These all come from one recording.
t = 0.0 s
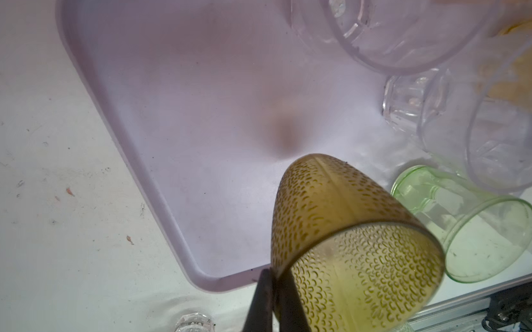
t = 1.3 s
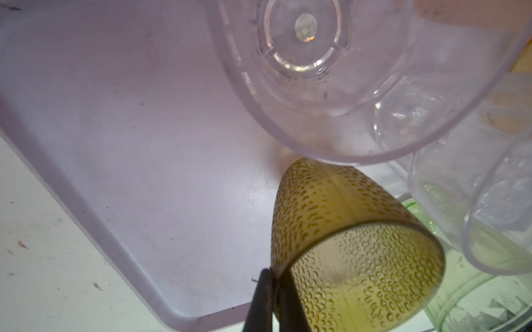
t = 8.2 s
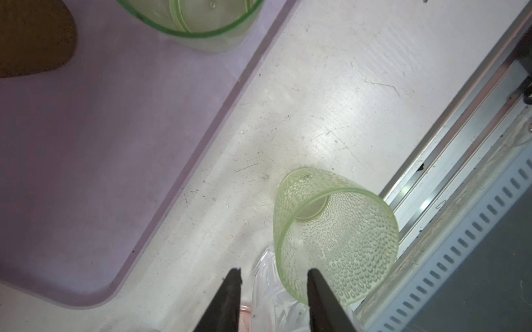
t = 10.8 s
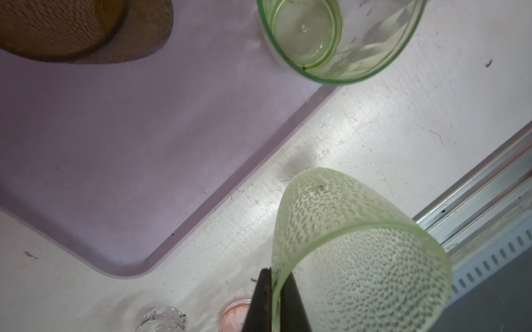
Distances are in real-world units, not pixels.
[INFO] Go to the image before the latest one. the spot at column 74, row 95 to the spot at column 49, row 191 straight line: 2.9 inches
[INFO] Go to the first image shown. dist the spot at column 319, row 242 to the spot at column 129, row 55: 6.7 inches
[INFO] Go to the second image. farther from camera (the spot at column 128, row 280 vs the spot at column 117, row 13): the spot at column 128, row 280
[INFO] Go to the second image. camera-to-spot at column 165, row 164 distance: 6.1 inches
